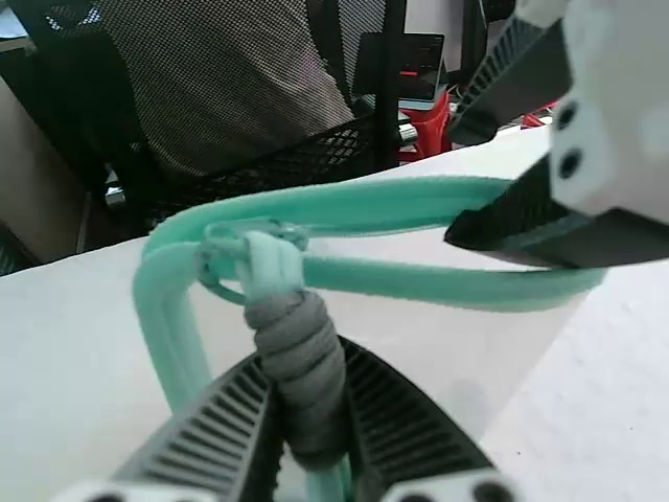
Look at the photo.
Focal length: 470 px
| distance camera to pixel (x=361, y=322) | 34.4 centimeters |
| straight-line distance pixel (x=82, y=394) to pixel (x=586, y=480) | 30.7 centimeters |
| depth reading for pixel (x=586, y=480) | 25.6 centimeters |
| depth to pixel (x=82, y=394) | 31.3 centimeters |
